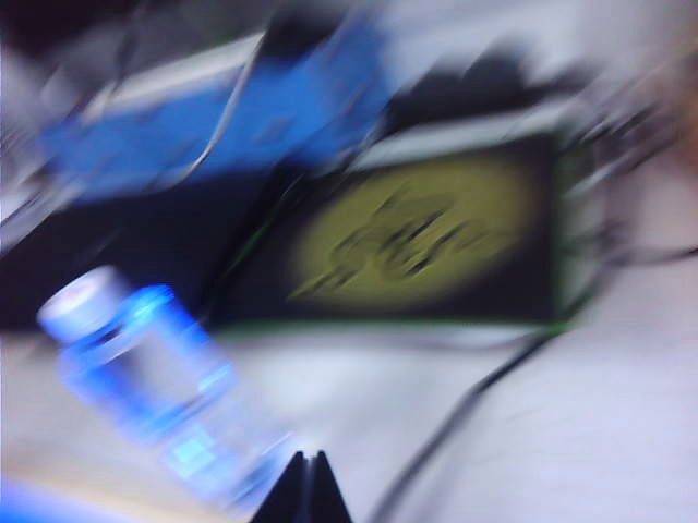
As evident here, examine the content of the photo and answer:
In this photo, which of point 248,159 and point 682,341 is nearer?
point 682,341

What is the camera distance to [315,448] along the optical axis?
341 millimetres

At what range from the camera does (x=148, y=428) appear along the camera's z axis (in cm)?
27.7

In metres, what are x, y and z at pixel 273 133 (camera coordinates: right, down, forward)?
(-0.095, -0.147, 0.576)

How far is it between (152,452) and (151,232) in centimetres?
22.4

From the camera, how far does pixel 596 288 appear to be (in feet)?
1.196

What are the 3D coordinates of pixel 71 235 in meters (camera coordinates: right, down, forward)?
(-0.335, -0.028, 0.588)

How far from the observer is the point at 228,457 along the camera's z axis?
308 millimetres

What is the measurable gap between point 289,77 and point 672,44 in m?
0.435

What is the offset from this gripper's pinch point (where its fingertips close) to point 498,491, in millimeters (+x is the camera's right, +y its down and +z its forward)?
(88, 91, 180)

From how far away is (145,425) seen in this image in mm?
275

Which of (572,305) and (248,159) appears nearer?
(572,305)

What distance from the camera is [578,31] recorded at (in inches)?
22.99

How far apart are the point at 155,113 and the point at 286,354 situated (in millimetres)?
377

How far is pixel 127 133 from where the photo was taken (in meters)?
0.658

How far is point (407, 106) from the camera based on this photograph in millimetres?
530

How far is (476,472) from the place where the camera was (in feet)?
0.947

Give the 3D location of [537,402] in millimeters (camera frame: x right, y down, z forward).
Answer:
(113, 89, 309)

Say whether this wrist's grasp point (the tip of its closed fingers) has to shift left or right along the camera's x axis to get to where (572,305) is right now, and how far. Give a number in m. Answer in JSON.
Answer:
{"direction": "right", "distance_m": 0.130}

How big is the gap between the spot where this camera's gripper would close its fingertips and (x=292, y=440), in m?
0.275

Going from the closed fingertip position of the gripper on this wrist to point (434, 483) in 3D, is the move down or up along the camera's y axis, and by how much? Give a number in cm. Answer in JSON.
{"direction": "down", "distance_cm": 9.4}

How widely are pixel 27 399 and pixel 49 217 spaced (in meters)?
0.272

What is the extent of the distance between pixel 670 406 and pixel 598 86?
0.341 metres

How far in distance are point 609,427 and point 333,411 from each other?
178mm

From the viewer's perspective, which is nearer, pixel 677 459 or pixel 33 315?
pixel 677 459

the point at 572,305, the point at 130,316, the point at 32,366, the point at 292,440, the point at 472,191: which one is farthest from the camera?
the point at 32,366

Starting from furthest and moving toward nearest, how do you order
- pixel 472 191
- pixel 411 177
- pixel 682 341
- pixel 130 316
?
pixel 411 177 → pixel 472 191 → pixel 682 341 → pixel 130 316
